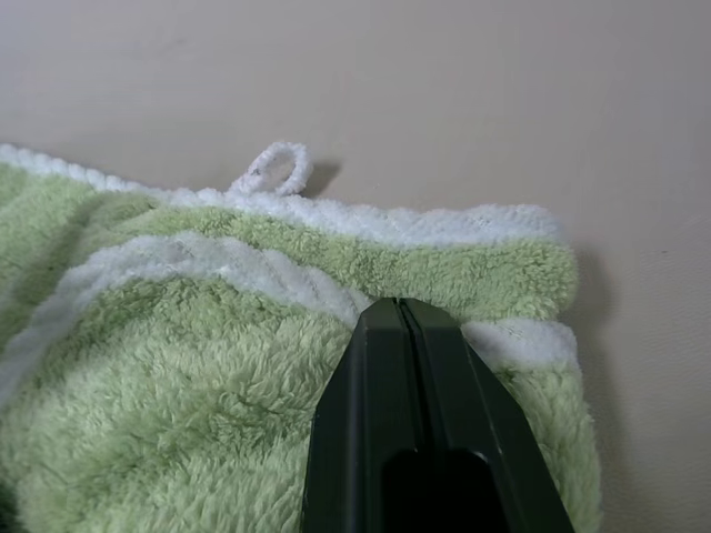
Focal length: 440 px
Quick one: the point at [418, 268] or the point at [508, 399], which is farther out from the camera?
The point at [418, 268] is farther.

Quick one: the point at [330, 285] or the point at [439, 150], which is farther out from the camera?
The point at [439, 150] is farther.

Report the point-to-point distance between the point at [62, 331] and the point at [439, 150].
roughly 11.0 cm

